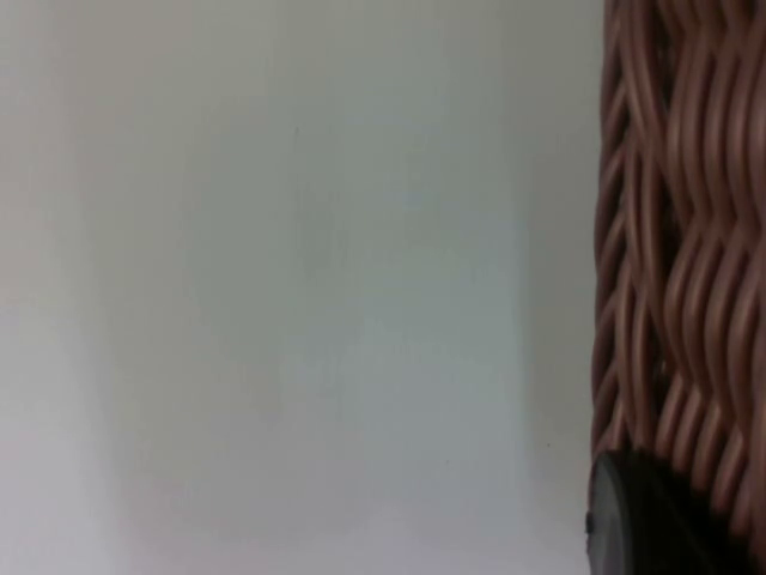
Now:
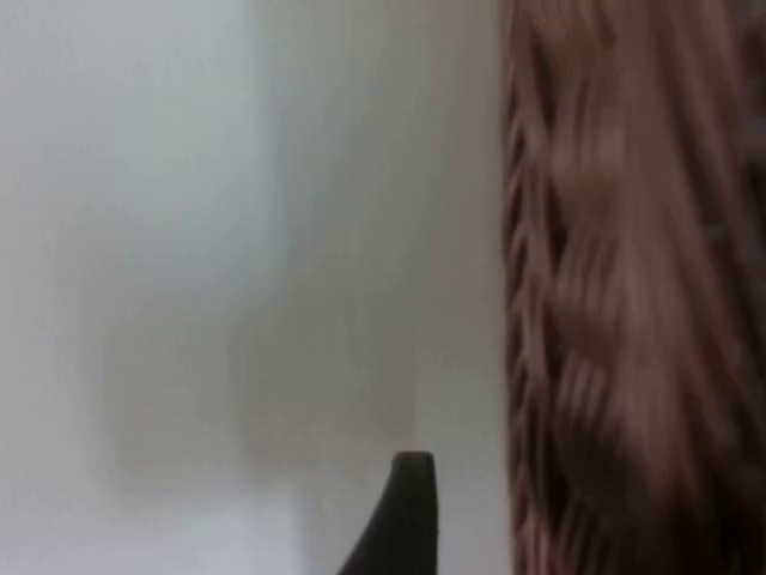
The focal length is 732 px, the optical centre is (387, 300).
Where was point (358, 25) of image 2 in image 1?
out of view
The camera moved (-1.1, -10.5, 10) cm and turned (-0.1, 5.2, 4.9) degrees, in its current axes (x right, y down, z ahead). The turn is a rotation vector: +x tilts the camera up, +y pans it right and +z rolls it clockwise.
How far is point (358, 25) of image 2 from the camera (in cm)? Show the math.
In image 1: out of view, so can't triangulate
Depth by eye: about 12.9 cm
